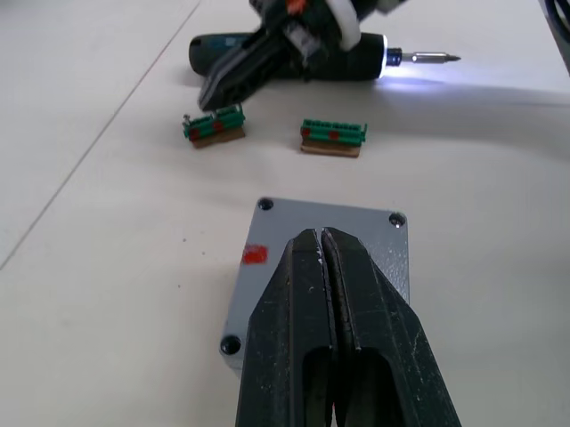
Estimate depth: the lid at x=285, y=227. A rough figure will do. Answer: 15 cm or so.
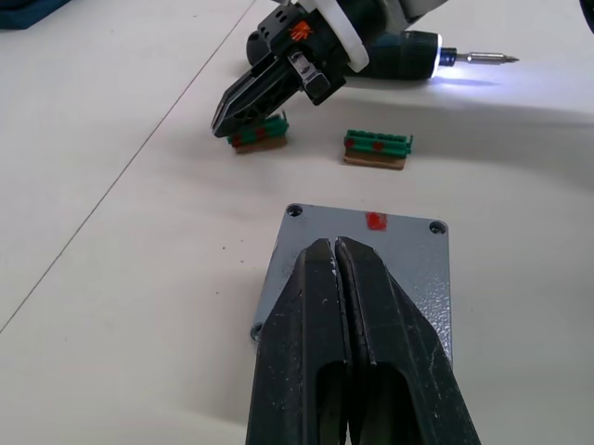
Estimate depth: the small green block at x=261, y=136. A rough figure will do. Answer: 26 cm or so.
